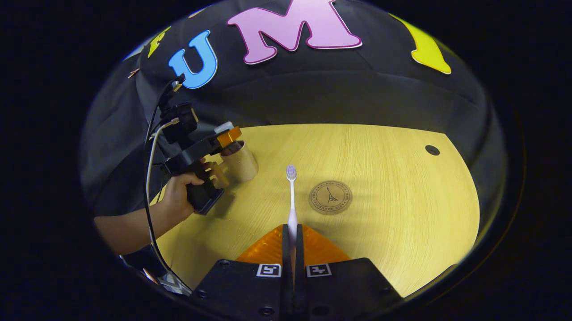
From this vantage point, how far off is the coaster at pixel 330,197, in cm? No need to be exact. 27 centimetres.
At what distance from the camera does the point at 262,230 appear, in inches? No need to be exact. The depth is 10 inches.
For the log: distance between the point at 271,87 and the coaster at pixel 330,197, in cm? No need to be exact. That's roughly 44 centimetres.
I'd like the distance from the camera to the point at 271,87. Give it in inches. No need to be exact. Maybe 17 inches.
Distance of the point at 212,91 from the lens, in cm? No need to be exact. I'd estimate 50 centimetres.
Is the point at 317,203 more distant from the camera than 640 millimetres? no
